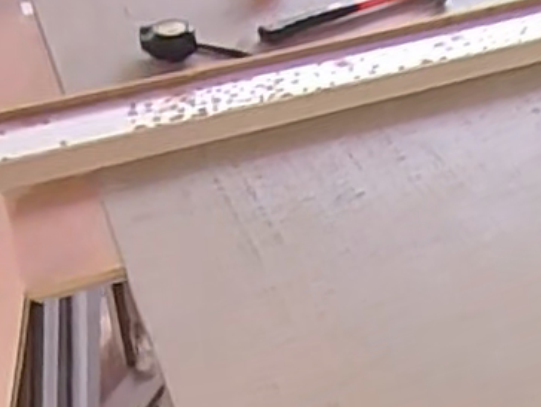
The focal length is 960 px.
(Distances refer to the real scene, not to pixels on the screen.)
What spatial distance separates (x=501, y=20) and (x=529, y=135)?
0.760 feet

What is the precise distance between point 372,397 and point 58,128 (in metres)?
0.488

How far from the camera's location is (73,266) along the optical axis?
2.915ft

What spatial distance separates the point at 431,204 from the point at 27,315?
0.791 meters

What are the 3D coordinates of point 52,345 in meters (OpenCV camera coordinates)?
(-0.334, 0.217, 1.524)

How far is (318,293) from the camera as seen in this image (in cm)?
83.9

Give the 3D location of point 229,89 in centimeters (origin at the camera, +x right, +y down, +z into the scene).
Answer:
(-4.7, -13.0, 109.5)

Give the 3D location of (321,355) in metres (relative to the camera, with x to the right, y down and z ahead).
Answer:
(0.042, 0.122, 0.776)

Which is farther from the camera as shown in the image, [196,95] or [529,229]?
[196,95]

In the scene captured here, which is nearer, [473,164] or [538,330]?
[538,330]

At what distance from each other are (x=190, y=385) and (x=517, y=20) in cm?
69.8

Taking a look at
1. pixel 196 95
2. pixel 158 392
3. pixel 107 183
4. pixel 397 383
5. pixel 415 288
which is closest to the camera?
pixel 397 383

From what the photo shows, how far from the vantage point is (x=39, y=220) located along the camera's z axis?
0.925 m

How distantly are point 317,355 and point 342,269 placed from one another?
0.362 feet

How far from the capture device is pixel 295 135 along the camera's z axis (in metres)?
1.052

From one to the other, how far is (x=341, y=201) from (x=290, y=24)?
39.7 centimetres

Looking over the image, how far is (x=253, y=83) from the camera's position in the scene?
110.7 centimetres

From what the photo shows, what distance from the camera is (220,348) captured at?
793 millimetres

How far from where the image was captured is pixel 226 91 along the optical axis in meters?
1.091

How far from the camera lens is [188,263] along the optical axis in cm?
87.8

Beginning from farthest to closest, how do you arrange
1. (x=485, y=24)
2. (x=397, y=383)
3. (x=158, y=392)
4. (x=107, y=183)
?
1. (x=158, y=392)
2. (x=485, y=24)
3. (x=107, y=183)
4. (x=397, y=383)

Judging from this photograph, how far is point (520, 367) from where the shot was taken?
75.3 centimetres

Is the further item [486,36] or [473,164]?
[486,36]
